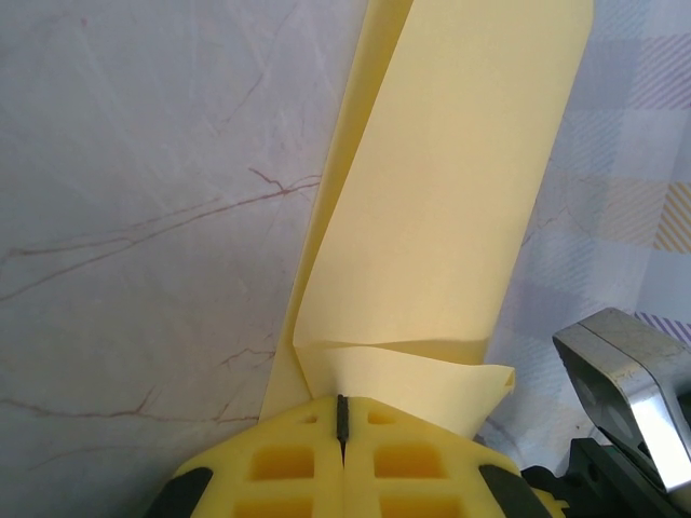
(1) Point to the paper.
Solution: [454, 216]
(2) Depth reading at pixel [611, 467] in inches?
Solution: About 6.3 inches
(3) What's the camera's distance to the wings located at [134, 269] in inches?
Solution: This photo doesn't show any wings.
